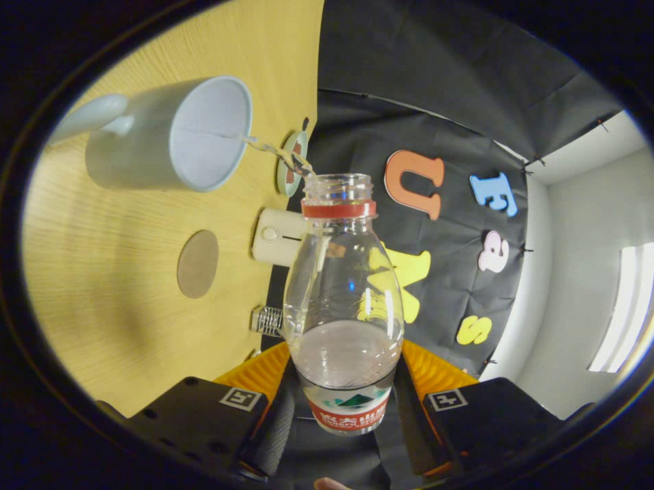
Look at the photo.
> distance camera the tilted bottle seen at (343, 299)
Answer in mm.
Around 86 mm.
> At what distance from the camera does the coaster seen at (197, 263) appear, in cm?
Roughly 26.5 cm from the viewpoint.
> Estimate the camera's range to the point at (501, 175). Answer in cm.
Roughly 98.6 cm.
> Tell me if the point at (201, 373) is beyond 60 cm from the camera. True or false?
False.
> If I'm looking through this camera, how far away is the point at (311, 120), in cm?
65.5 cm or so.
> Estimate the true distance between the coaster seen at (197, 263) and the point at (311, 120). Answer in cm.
65.6 cm or so.
